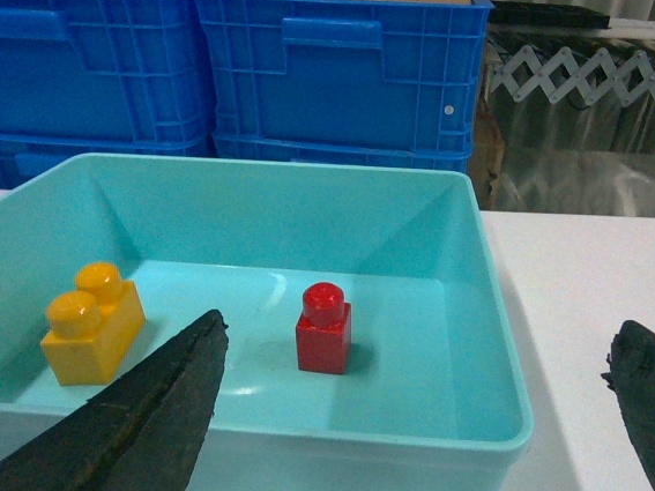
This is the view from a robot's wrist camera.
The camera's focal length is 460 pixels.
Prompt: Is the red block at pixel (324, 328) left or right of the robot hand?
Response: left

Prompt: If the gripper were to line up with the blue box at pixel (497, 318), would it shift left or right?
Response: right

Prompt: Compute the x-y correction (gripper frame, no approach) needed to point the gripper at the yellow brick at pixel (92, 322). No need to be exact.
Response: 18 cm to the left, then 12 cm down

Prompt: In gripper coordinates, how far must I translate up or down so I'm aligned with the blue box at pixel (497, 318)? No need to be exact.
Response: 8 cm down

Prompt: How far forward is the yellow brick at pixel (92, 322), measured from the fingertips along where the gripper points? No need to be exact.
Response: 13 cm

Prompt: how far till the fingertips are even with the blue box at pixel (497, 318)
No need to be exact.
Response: 9 cm

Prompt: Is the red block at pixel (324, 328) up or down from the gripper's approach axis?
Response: down

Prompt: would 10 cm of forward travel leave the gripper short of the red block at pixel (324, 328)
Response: yes

